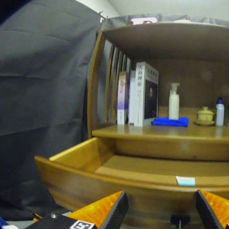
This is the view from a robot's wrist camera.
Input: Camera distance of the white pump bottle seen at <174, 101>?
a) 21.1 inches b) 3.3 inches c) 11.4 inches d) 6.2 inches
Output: a)
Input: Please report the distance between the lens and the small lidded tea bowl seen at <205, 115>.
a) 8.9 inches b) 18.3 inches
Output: b)
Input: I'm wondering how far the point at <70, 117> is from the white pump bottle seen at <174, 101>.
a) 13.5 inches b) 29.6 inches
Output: b)
